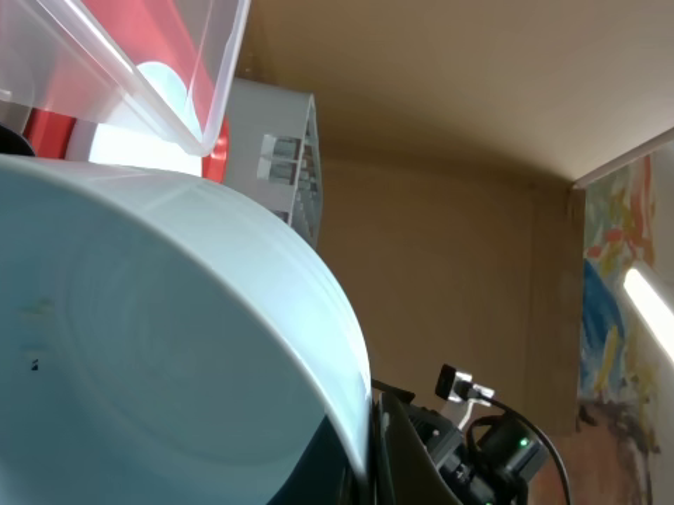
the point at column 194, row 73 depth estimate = 21.1 centimetres.
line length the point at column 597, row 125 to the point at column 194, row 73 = 82.6 centimetres.
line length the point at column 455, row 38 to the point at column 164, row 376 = 65.0 centimetres.
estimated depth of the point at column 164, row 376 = 13.7 centimetres.
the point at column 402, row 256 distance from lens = 112.0 centimetres.
